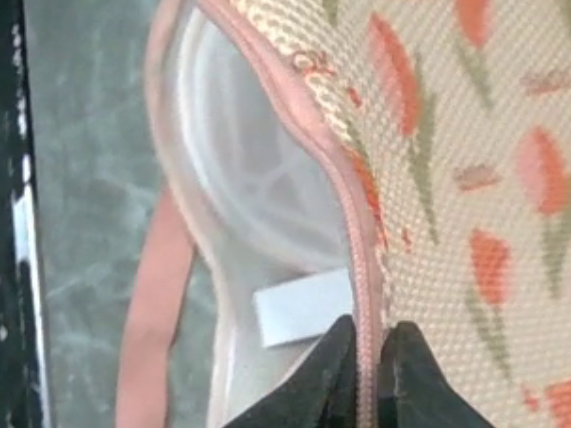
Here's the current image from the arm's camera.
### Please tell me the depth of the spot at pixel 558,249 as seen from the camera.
8.2 inches

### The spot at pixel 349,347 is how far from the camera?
4.8 inches

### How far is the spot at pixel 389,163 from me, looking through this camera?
7.1 inches

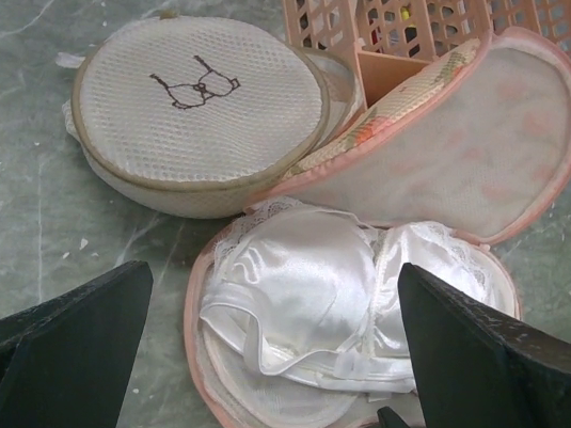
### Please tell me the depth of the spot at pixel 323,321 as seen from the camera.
12.3 inches

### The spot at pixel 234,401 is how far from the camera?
11.6 inches

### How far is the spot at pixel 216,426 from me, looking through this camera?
12.6 inches

